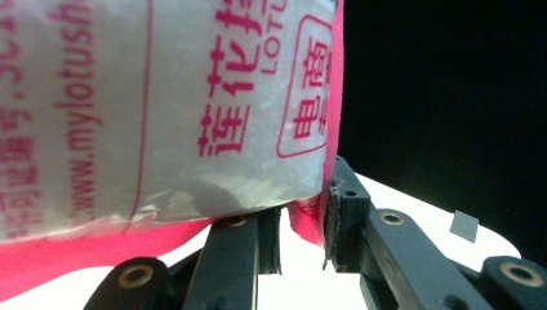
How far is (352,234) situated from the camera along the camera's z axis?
7.7 cm

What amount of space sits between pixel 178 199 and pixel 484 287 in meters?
0.065

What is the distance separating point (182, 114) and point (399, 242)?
53 mm

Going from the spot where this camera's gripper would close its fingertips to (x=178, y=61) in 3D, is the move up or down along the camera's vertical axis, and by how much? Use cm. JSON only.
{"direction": "up", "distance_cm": 2.2}

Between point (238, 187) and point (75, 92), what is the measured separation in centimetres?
3.6

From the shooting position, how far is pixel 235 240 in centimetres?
6.4

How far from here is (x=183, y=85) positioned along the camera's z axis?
0.151 feet

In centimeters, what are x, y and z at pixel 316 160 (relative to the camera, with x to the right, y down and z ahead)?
(1.1, 0.1, 7.1)

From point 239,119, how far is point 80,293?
14.0cm

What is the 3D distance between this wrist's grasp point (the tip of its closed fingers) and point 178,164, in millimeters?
66

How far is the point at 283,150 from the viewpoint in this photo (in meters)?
0.064

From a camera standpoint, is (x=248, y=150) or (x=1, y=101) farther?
(x=248, y=150)

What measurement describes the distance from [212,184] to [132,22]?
3.4 centimetres

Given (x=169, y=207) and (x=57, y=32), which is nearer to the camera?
(x=57, y=32)

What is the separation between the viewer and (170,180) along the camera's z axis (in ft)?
0.182

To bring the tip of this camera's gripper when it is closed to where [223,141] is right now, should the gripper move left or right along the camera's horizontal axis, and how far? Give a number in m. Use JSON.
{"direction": "left", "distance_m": 0.019}

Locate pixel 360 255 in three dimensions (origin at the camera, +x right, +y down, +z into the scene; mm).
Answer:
(24, 28, 78)

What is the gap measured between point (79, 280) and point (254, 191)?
0.128 metres

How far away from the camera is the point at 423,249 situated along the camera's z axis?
0.060 metres

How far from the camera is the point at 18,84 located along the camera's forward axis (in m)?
0.037

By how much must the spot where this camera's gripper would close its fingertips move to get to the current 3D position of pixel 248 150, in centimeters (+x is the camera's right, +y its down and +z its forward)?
(-1.5, -0.8, -5.4)

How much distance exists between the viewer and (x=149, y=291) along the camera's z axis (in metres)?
0.053

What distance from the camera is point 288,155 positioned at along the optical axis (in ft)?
0.214

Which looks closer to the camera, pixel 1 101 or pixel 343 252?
pixel 1 101

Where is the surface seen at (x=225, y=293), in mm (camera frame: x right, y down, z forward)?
(-9, 25, 50)
